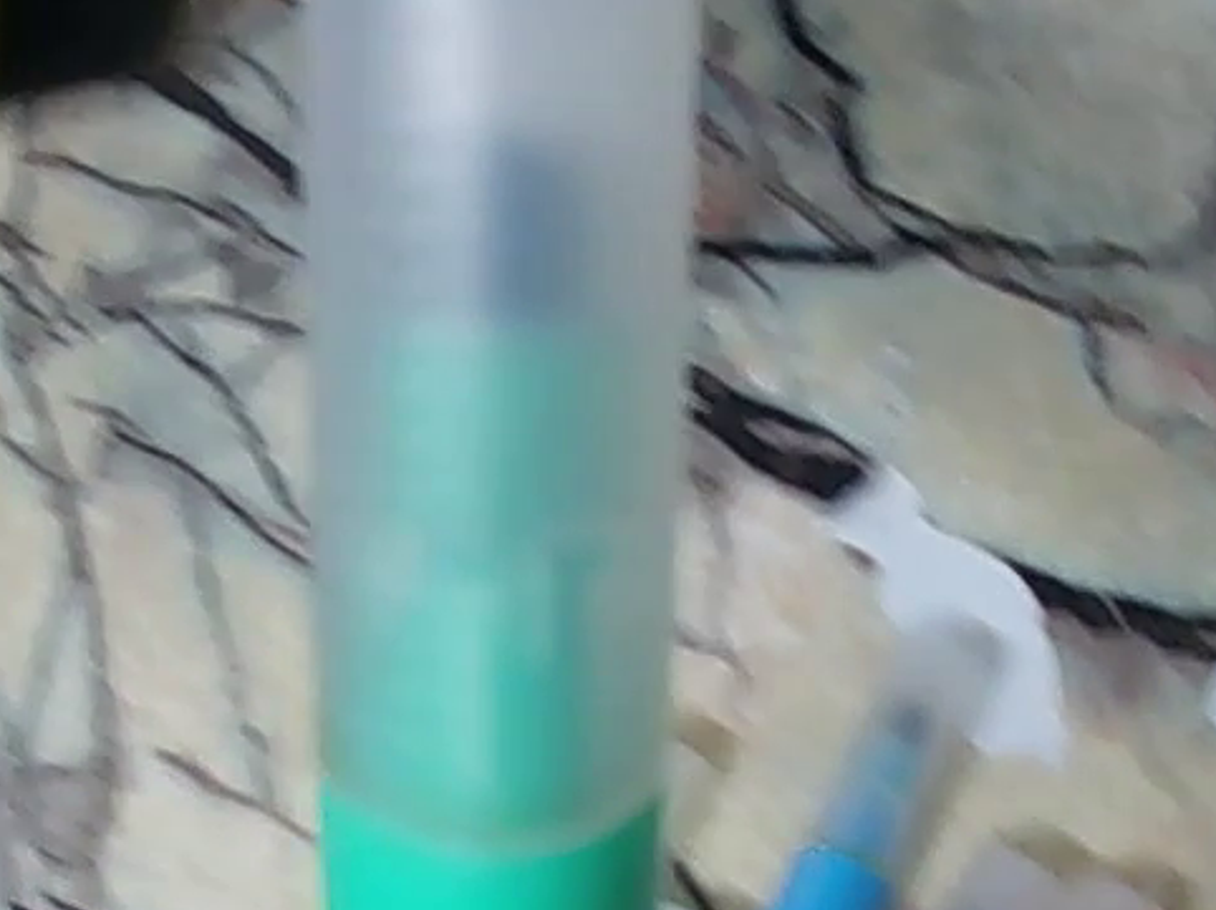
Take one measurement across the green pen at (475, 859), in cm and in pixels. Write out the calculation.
Actual size ≈ 1.4 cm
Edges: (324, 859), (659, 859)
Size in the image = 659 - 324 = 335 px
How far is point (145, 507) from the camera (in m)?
0.315
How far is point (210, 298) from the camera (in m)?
0.330
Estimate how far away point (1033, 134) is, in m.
0.279
